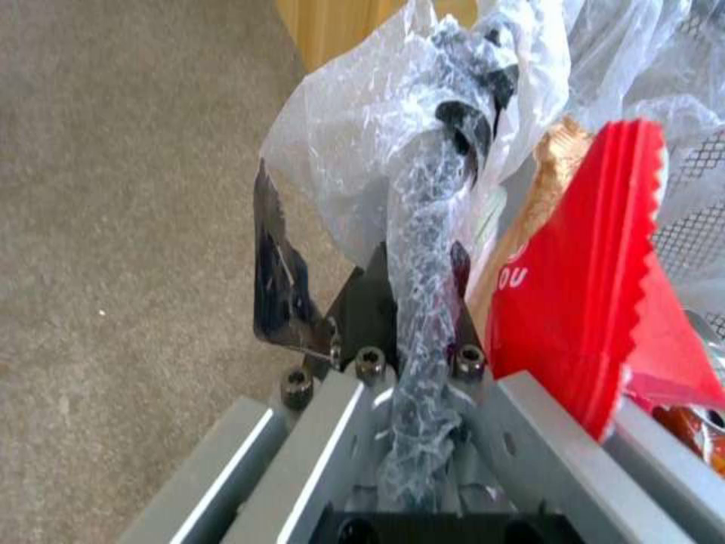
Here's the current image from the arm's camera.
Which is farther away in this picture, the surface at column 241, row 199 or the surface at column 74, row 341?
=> The surface at column 241, row 199.
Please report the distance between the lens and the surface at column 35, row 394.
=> 36 cm.
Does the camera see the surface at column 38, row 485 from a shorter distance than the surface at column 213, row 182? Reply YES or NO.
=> YES.
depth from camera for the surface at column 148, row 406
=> 37 cm.
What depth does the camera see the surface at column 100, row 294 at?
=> 41 cm.
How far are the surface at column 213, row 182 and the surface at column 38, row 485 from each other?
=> 31 cm.
